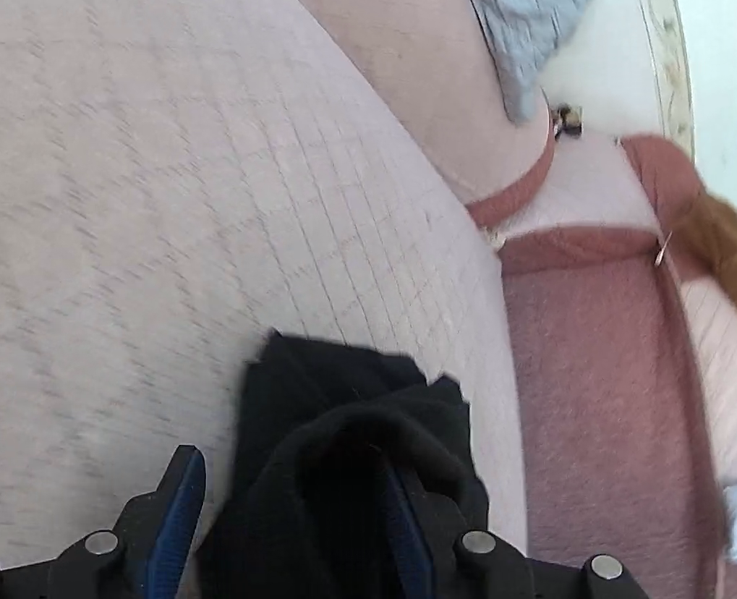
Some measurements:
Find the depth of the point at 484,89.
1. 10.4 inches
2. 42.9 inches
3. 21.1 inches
3. 21.1 inches
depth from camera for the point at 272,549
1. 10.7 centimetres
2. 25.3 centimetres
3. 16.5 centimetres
1. 10.7 centimetres
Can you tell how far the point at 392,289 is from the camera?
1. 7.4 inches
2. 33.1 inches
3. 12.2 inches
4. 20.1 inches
3. 12.2 inches
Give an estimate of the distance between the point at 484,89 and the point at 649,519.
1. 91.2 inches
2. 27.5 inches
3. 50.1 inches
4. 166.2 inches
2. 27.5 inches
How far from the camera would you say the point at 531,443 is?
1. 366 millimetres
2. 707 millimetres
2. 707 millimetres
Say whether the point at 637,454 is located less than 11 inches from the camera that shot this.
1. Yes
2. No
2. No
